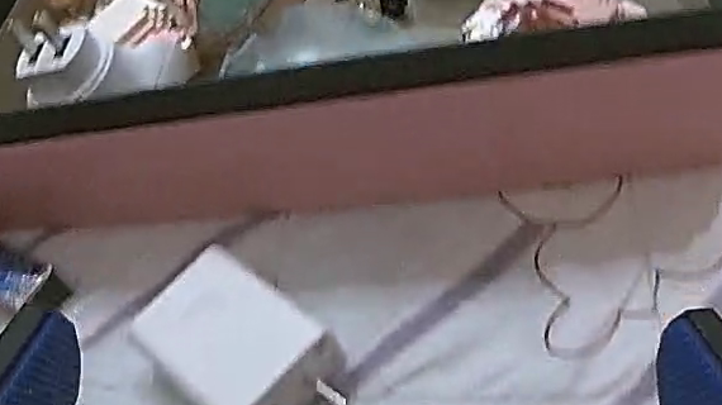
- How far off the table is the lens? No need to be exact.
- 19 cm
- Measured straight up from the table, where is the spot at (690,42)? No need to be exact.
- 5 cm
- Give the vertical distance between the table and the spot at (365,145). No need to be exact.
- 3 cm
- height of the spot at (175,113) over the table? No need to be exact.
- 5 cm
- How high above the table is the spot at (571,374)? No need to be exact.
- 0 cm
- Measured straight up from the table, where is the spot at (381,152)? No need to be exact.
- 2 cm
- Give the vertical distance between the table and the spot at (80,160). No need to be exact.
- 3 cm
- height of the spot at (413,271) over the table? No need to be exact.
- 0 cm
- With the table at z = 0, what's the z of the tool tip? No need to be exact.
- 7 cm
